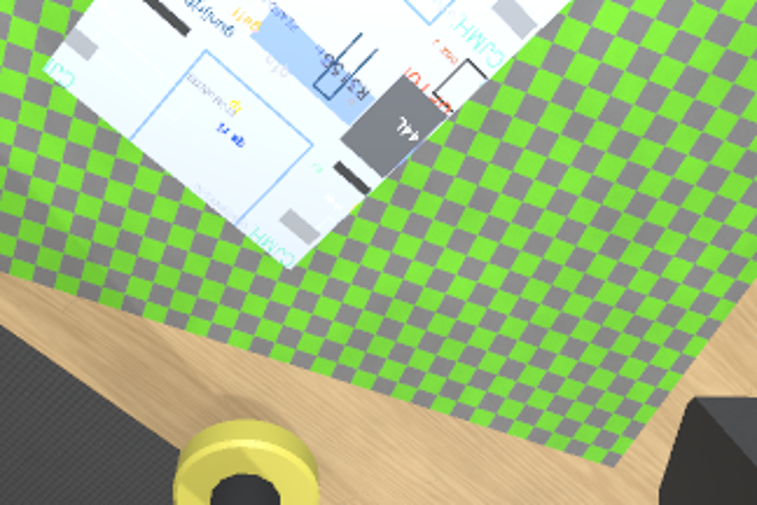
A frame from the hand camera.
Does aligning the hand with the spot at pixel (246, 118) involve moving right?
Nope
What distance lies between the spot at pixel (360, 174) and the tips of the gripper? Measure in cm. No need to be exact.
~28 centimetres
